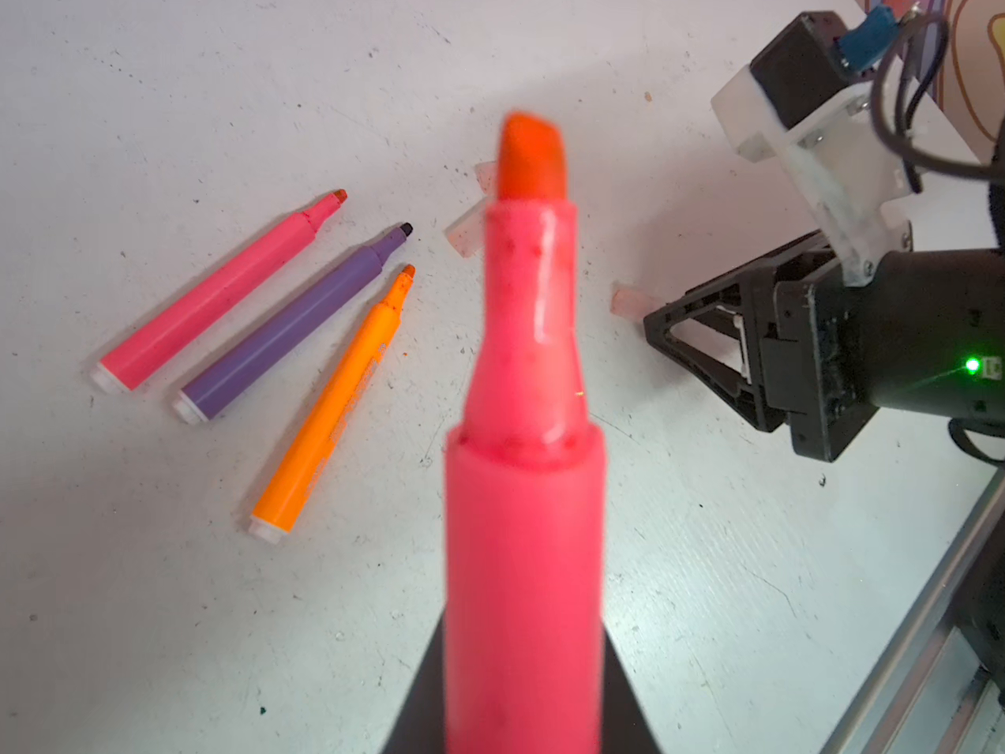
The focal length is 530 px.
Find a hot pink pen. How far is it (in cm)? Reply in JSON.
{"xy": [523, 642], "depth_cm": 5.0}
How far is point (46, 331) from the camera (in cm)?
20.4
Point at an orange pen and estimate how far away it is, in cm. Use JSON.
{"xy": [286, 493], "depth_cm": 20.0}
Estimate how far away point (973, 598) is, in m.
0.296
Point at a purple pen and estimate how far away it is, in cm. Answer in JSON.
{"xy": [282, 332], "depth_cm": 22.1}
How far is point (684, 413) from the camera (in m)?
0.286
